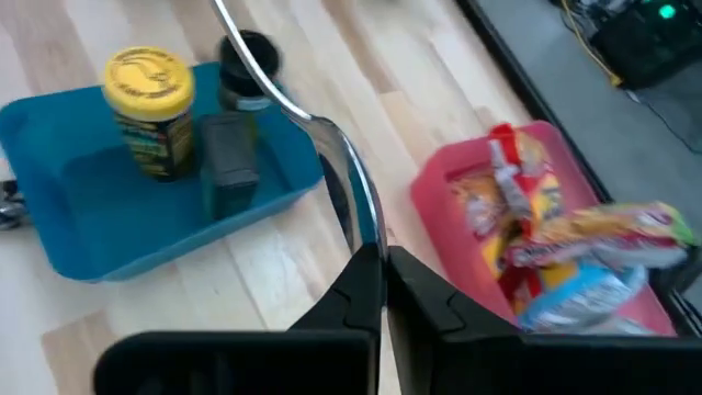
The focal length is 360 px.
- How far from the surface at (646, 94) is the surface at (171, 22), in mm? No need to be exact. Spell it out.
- Three thousand fifty-two millimetres.
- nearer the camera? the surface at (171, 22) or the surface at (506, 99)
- The surface at (171, 22).
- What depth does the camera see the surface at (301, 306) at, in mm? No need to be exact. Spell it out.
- Three hundred four millimetres.
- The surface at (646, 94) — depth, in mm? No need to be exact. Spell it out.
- Two thousand four hundred thirteen millimetres.
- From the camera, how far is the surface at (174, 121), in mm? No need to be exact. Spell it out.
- Two hundred twenty-seven millimetres.
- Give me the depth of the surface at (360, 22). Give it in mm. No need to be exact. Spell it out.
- Four hundred fifty-six millimetres.
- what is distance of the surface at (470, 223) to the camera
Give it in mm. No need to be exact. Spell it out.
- Three hundred forty millimetres.
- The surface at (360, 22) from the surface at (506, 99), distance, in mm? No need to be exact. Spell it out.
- Two hundred twenty-nine millimetres.
